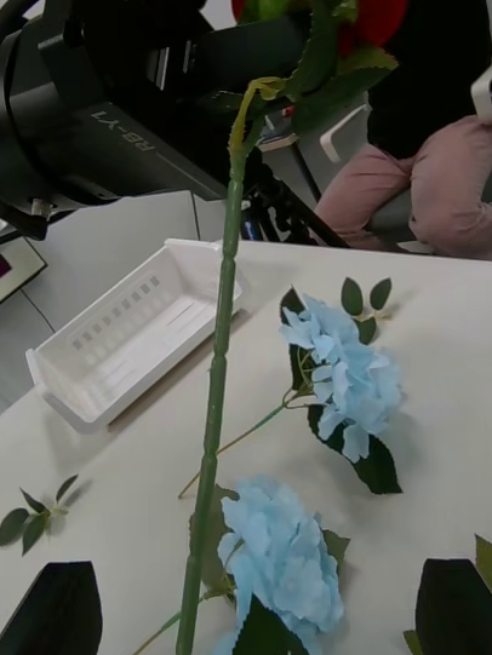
1. Depth of the seated person at (x=435, y=181) minus depth of point (x=201, y=258)? In meters, please. A rough figure will do.
0.45 metres.
2. Less than 0.7 metres between the lens and point (x=285, y=194)? Yes or no?
No.
3. Tell me whether point (x=281, y=338) is closer to the camera than point (x=364, y=372). Yes or no?
No.
4. Quick one: depth of point (x=314, y=172)? In meters, please. A rough figure will do.
2.06 metres.
5. Report the depth value at point (x=39, y=338). In meters, please. A rough figure will do.
2.37 metres.
6. If I'm looking through this camera, how far away is point (x=108, y=497)? In meters, please. A rough figure will do.
0.61 metres.
7. Using depth, how far is the seated person at (x=435, y=181) from point (x=201, y=258)? In meters, please. A rough figure will do.
0.81 metres.
